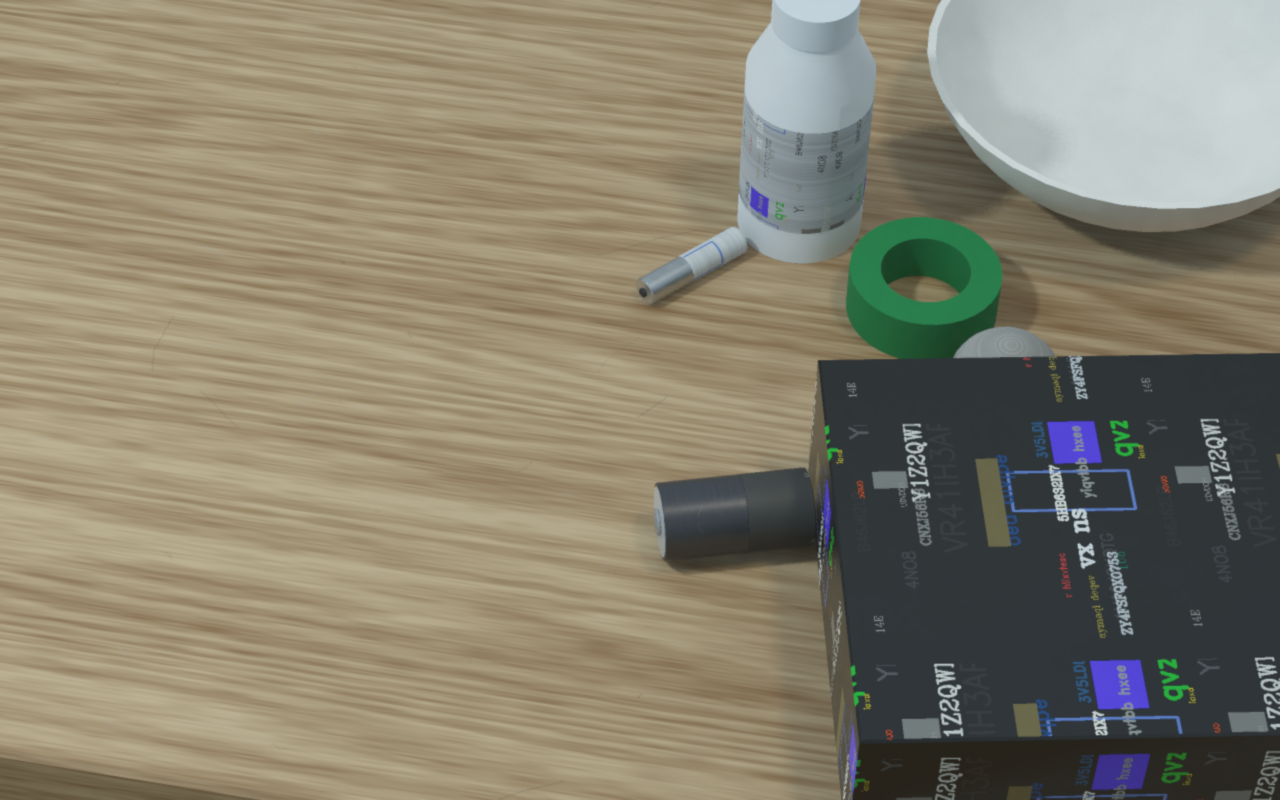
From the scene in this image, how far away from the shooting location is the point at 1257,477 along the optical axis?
0.897 m

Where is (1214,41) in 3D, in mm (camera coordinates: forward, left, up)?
(1099, -221, 138)

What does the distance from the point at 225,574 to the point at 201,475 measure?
0.045 metres

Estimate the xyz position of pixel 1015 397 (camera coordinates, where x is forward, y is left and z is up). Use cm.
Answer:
(91.9, -12.1, 0.1)

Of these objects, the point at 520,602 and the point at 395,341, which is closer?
the point at 520,602

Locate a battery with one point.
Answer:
(734, 514)

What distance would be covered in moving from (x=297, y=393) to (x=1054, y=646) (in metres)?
0.290

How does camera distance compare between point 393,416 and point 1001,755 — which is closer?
point 1001,755

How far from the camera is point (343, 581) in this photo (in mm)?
935

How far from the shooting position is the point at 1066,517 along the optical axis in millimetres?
885

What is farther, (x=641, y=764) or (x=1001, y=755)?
(x=641, y=764)

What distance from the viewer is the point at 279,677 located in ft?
2.978

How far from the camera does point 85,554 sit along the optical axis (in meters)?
0.941

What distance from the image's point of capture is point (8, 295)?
102.1 centimetres

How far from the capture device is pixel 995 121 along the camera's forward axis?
1.077 metres

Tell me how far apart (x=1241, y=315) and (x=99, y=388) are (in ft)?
1.331

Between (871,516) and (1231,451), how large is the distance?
0.391 feet

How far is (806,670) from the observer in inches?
35.94
